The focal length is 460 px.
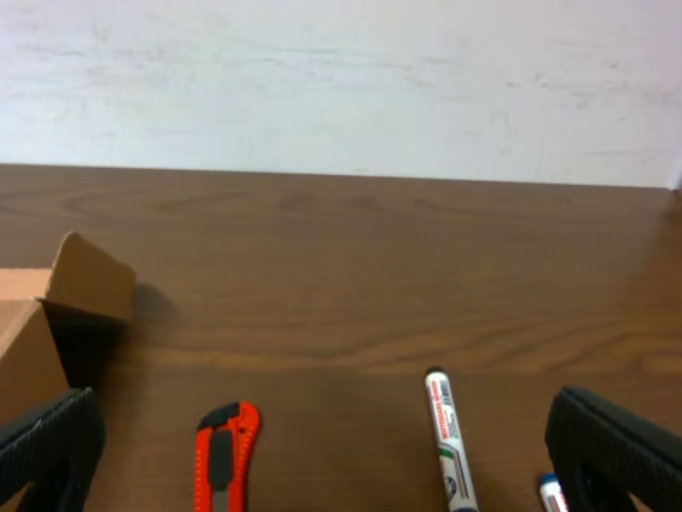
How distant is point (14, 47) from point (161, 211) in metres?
0.25

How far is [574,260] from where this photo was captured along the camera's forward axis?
49.5 cm

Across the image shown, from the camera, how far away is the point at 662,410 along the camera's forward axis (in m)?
0.33

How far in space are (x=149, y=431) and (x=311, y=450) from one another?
0.10m

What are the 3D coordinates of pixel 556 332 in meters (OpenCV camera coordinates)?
(0.180, 0.064, 0.394)

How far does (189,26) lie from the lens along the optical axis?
1.664ft

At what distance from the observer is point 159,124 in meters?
0.56

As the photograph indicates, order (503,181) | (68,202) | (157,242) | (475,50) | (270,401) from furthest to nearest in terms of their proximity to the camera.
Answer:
(503,181) → (475,50) → (68,202) → (157,242) → (270,401)

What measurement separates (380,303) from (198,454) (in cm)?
19.6

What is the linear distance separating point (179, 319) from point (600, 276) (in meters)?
0.41

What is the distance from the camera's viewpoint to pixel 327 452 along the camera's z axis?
27.9 centimetres

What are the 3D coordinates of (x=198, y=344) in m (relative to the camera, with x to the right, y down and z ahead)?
(-0.107, 0.067, 0.341)

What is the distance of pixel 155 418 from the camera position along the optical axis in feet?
0.94

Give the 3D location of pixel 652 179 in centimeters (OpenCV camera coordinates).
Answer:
(45.3, -11.1, 68.6)

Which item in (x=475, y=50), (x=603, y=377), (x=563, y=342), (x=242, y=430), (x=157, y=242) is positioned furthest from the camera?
(x=475, y=50)

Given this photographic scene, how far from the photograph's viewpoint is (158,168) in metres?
0.59

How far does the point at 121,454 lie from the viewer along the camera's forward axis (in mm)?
263

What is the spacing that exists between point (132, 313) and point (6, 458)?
1.049 feet

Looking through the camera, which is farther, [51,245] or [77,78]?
[77,78]

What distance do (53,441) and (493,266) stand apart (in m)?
0.45

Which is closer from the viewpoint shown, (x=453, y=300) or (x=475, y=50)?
(x=453, y=300)

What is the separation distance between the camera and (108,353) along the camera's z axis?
326 millimetres
